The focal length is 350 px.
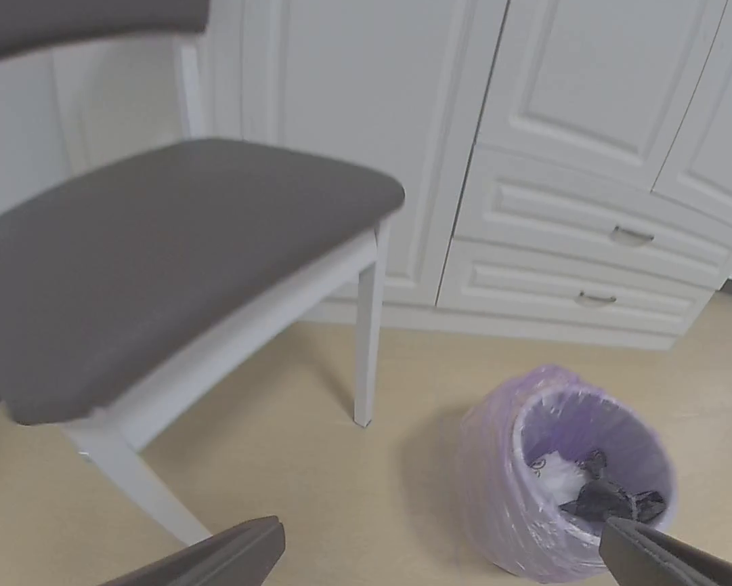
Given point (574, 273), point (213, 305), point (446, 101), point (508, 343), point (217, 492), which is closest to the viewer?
point (213, 305)

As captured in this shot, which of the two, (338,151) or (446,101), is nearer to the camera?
(446,101)

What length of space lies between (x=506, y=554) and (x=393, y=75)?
689 mm

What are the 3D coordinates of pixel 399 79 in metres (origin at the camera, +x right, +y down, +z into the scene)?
(0.041, -0.347, 0.536)

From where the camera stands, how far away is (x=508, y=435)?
0.35 m

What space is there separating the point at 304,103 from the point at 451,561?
0.76 metres

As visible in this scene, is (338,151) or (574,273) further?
(574,273)

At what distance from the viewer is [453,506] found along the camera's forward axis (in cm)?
49.2

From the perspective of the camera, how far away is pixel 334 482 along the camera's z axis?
1.732 feet

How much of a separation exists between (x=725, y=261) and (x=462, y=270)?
0.72m

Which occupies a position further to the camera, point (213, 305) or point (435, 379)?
point (435, 379)

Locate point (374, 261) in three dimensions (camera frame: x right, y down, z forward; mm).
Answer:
(10, -38, 420)

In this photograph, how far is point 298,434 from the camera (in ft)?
1.98

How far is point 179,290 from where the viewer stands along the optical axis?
7.81 inches

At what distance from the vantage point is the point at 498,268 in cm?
72.4

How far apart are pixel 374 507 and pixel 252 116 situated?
0.68 m

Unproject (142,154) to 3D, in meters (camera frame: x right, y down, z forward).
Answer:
(-0.305, -0.192, 0.440)

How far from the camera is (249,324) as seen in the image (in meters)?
0.27

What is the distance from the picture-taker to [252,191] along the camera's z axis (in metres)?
0.32

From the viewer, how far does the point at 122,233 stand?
25.3 cm

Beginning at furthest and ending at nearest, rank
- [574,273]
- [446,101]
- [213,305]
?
[574,273] → [446,101] → [213,305]

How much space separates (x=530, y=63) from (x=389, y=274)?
482 mm

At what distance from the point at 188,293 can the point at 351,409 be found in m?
0.51
